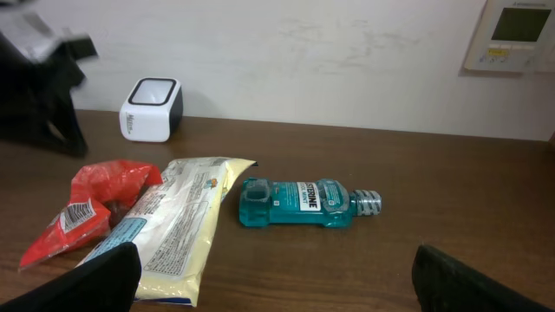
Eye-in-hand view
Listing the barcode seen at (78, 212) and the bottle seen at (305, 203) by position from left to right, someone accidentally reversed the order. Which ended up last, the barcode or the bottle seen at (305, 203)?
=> The barcode
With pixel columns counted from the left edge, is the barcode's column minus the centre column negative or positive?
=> Negative
